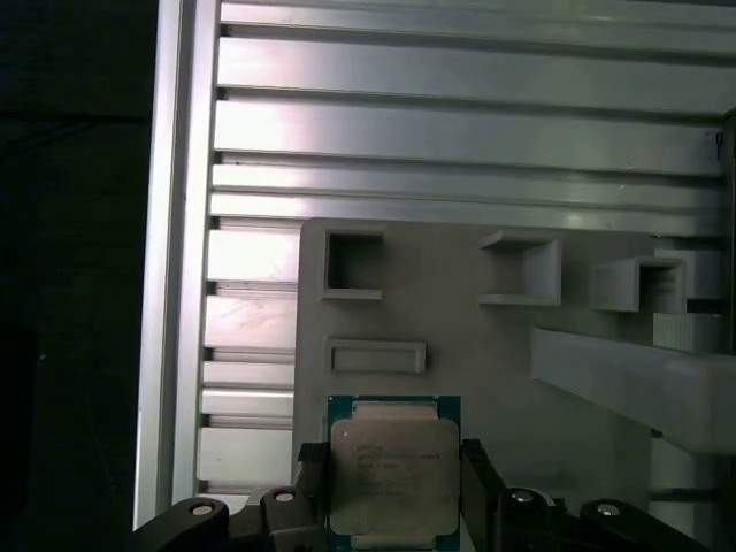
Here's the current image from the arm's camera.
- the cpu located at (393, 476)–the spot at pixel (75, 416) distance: 120.7 cm
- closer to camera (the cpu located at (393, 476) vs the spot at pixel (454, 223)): the cpu located at (393, 476)
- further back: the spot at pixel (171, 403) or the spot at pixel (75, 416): the spot at pixel (75, 416)
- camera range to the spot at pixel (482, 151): 28.4 cm
